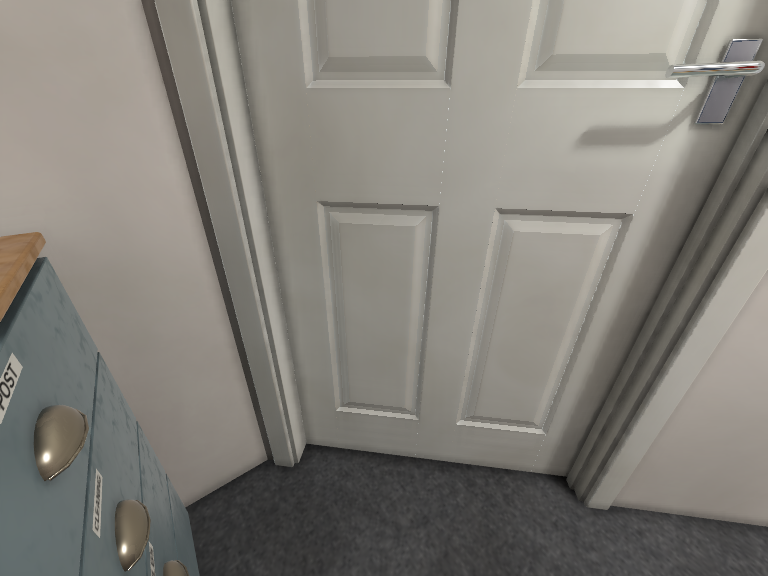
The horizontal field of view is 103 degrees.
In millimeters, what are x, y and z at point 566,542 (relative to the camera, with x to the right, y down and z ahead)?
(485, 676, 816)

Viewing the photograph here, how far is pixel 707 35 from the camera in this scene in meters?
0.454

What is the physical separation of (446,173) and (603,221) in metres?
0.322

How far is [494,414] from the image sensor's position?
0.874 m

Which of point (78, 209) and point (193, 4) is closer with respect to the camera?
point (193, 4)

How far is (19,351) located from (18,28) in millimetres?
445

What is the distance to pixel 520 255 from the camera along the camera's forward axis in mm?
647

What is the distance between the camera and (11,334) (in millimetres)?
296

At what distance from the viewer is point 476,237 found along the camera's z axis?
0.640m

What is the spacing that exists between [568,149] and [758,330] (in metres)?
0.513

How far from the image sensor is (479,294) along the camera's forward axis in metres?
0.701

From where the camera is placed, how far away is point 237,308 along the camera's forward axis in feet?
2.310

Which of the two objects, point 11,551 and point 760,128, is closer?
point 11,551

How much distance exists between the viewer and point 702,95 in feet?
1.599

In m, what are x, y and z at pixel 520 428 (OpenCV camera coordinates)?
(0.397, 0.409, 0.893)

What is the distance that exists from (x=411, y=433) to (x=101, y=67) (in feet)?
3.487

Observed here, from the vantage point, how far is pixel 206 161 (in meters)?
0.554

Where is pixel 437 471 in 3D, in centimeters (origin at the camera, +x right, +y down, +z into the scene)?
(17.1, 58.5, 97.8)

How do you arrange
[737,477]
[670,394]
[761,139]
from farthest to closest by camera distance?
[737,477]
[670,394]
[761,139]

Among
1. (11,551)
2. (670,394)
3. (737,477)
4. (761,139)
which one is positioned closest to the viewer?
(11,551)

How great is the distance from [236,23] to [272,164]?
22.4cm

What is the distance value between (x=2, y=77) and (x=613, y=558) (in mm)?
1525

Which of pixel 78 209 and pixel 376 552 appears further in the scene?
pixel 376 552
